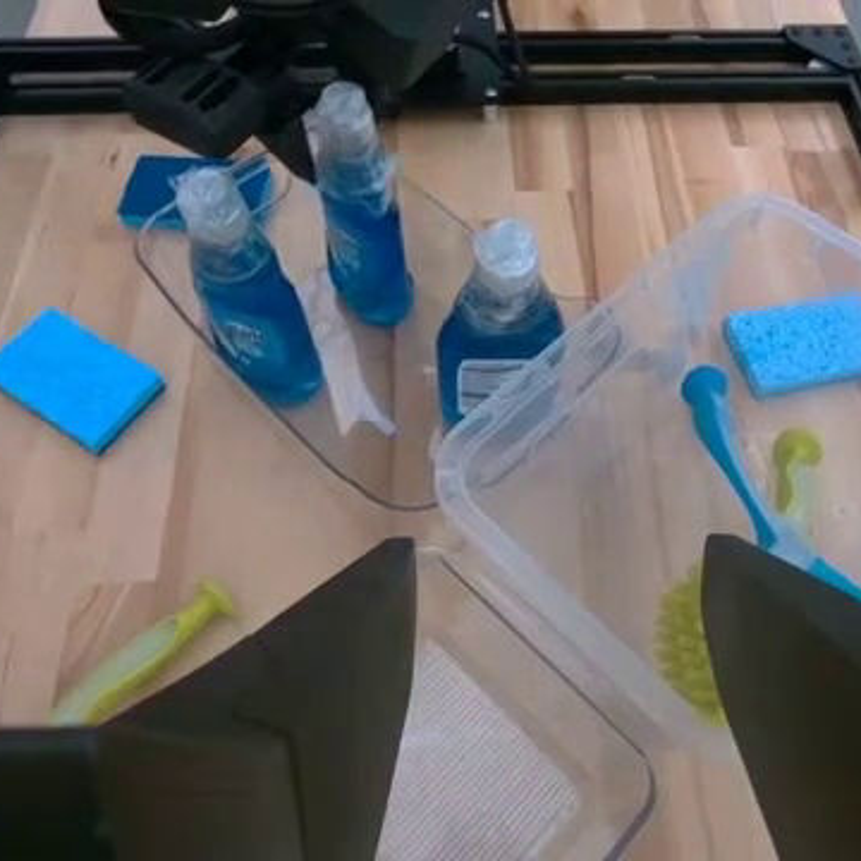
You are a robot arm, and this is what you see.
Input: A person faces the camera. To push the blue sponge at column 77, row 381 toward the blue brush at column 704, row 386, which way should they slide it, their left or right?
Output: Left
Input: In the camera view, does sliding the blue sponge at column 77, row 381 toward the blue brush at column 704, row 386 mean moving it left or right?
Output: Right
